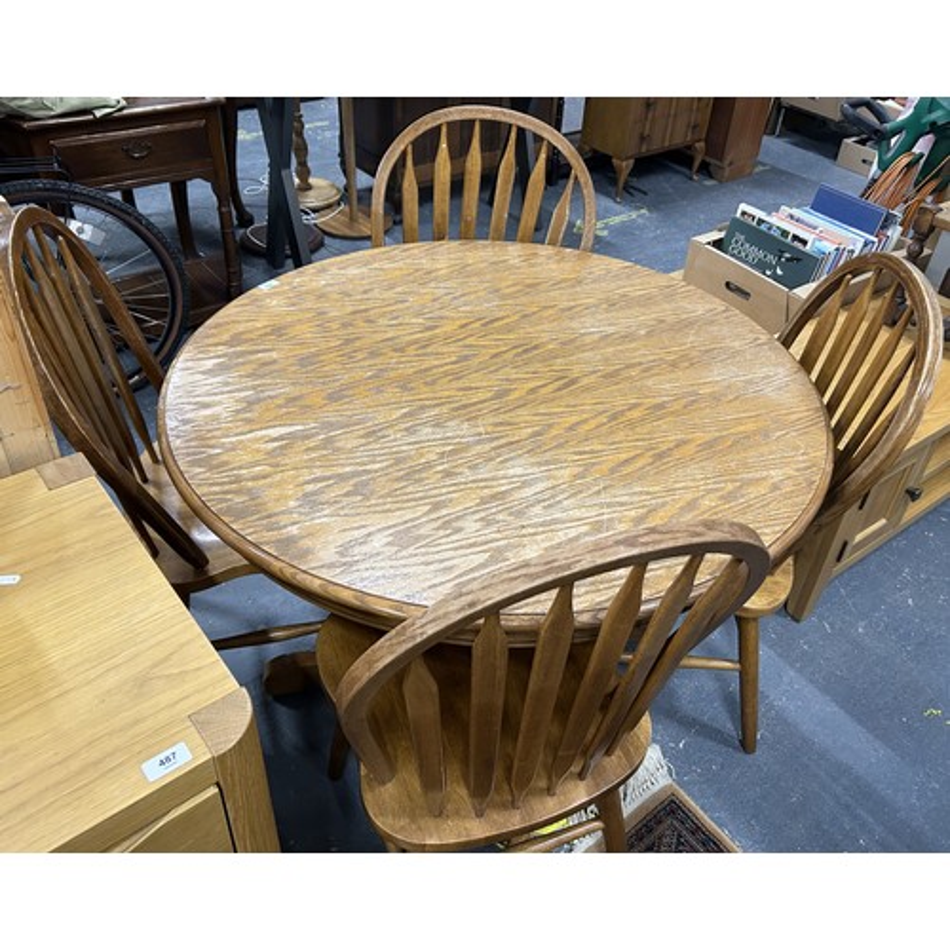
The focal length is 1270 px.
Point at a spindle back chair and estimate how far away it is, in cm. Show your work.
Position in the image: (538, 698)
Endpoints: (363, 789), (762, 546)
Span in pixels = √((762 − 363)² + (789 − 546)²) = 467 px
Physical span ≈ 55.8 cm
Distance from the camera = focal length × physical span ÷ span in pixels = 1270 × 55.8 ÷ 467 = 151.7 cm
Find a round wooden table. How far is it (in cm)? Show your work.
Position in the image: (479, 418)
Endpoints: (160, 430), (821, 407)
Span in pixels = √((821 − 160)² + (430 − 407)²) = 661 px
Physical span ≈ 91.5 cm
Distance from the camera = focal length × physical span ÷ span in pixels = 1270 × 91.5 ÷ 661 = 175.8 cm
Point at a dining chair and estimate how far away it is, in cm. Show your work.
Position in the image: (861, 405)
Endpoints: (743, 747), (903, 261)
Span in pixels = √((903 − 743)² + (747 − 261)²) = 512 px
Physical span ≈ 77.8 cm
Distance from the camera = focal length × physical span ÷ span in pixels = 1270 × 77.8 ÷ 512 = 193.0 cm
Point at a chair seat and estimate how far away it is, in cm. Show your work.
Position in the image: (458, 808)
Endpoints: (322, 679), (572, 812)
Span in pixels = √((572 − 322)² + (812 − 679)²) = 283 px
Physical span ≈ 35.4 cm
Distance from the camera = focal length × physical span ÷ span in pixels = 1270 × 35.4 ÷ 283 = 158.9 cm
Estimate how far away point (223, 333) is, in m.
1.898
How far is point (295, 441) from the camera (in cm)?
169.8
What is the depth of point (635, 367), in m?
1.883
